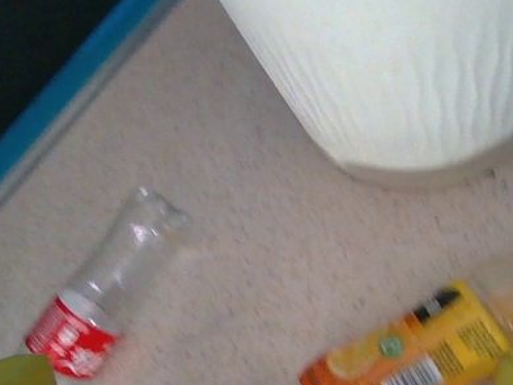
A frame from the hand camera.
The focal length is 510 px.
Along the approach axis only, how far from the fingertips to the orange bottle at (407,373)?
around 15.5 cm
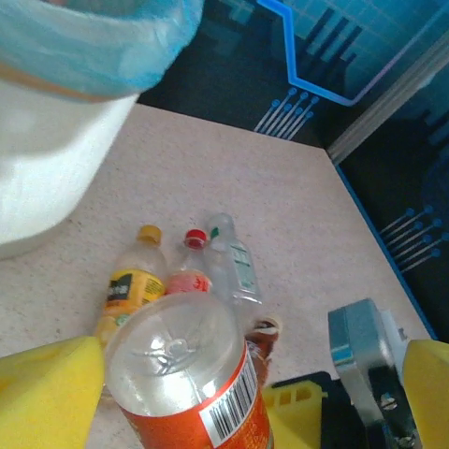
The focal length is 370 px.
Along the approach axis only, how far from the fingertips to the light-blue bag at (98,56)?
around 16.5 cm
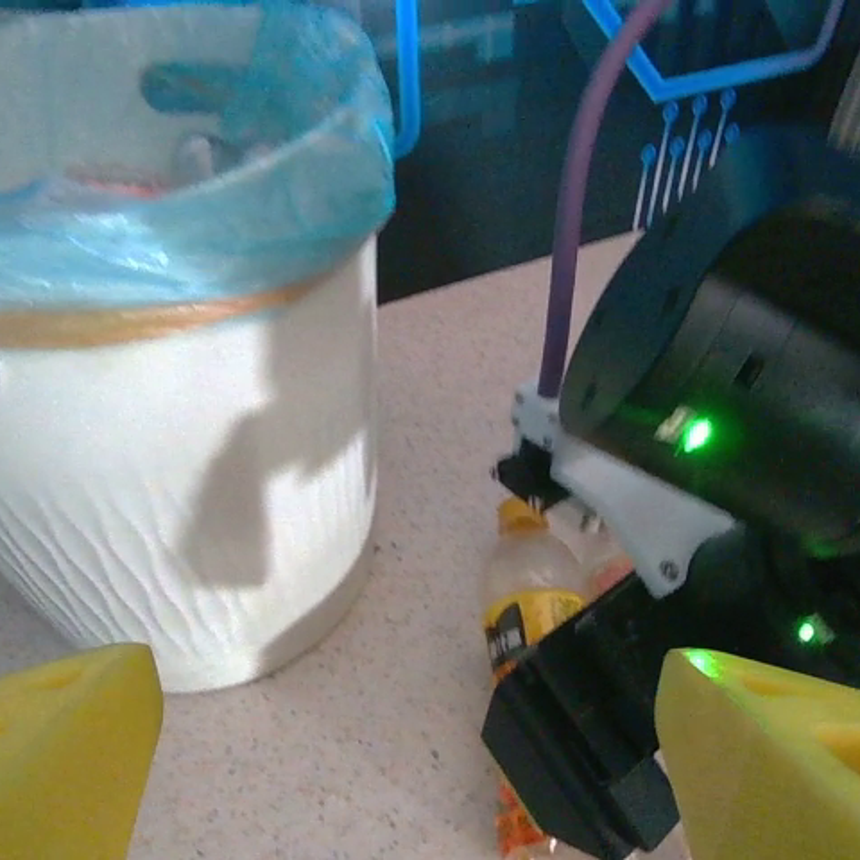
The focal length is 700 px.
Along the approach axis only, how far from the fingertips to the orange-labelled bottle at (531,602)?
around 22.1 cm
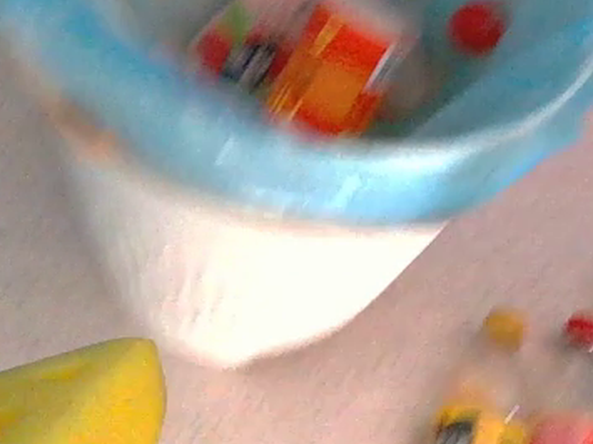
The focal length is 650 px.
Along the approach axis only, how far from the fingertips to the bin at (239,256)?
around 14.9 cm
